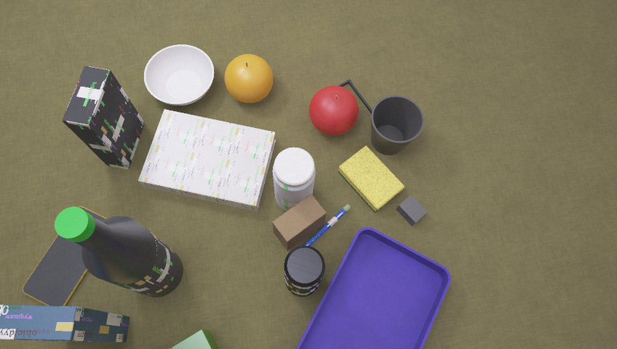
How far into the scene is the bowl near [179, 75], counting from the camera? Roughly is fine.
Roughly 33 inches.

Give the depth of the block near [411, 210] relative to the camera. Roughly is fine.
Somewhere near 29 inches.

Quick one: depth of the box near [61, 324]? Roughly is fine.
Estimated at 20 inches.

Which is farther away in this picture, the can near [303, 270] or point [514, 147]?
Looks like point [514, 147].

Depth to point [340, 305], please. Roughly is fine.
Estimated at 28 inches.

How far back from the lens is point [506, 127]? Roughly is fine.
Approximately 32 inches.

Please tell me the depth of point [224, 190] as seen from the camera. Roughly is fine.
About 29 inches from the camera.

